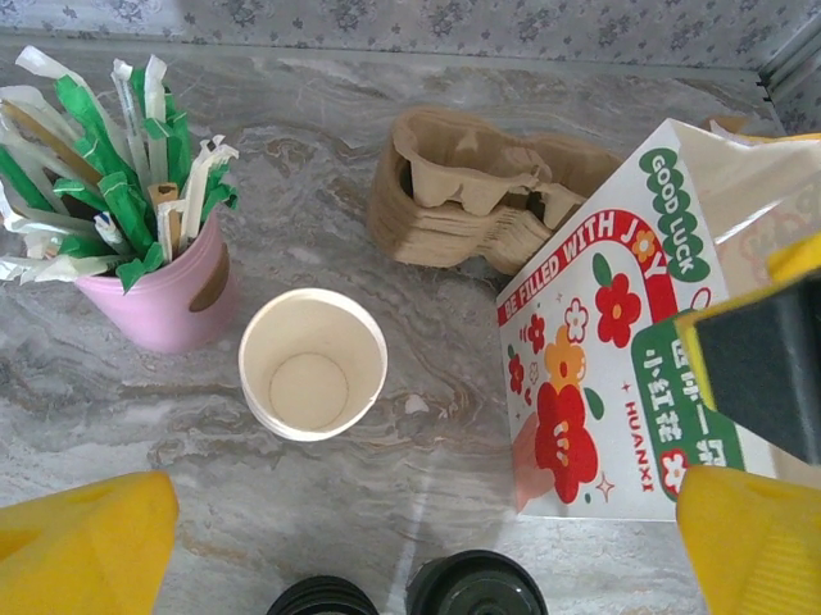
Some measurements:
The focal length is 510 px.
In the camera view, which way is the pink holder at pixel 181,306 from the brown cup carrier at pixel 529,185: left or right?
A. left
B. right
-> A.
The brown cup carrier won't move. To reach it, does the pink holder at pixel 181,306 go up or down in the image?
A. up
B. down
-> A.
